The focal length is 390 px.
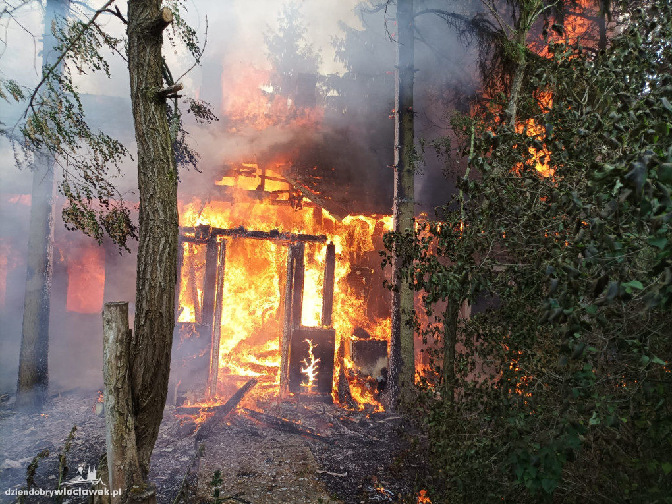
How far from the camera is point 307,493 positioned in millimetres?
6317

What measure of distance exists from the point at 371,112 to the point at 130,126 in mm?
8786

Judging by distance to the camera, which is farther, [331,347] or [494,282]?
[331,347]

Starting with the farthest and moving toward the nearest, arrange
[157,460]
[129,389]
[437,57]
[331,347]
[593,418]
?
1. [437,57]
2. [331,347]
3. [157,460]
4. [129,389]
5. [593,418]

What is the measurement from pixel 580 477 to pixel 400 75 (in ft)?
32.8

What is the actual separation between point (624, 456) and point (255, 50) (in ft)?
58.5

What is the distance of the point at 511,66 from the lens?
9.52 meters

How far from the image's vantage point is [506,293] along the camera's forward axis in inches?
169

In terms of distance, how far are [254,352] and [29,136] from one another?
1079 centimetres

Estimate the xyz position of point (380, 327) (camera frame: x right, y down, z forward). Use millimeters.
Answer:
(1624, 2766, 14079)

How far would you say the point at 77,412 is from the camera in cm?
937

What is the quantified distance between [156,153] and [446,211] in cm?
360

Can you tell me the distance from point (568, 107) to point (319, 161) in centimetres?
1071

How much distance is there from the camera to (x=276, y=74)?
16842 mm

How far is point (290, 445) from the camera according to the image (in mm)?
8172

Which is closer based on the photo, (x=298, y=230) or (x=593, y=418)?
(x=593, y=418)

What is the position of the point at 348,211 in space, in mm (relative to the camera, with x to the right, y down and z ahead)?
(457, -1434, 13734)

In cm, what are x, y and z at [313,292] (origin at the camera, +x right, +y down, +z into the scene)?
(-74, 134, 1288)

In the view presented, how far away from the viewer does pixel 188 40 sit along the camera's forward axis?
549cm

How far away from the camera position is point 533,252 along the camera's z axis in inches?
167

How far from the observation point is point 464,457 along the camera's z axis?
4059 mm

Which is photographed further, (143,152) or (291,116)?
(291,116)

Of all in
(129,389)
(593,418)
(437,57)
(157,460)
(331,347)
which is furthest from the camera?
(437,57)
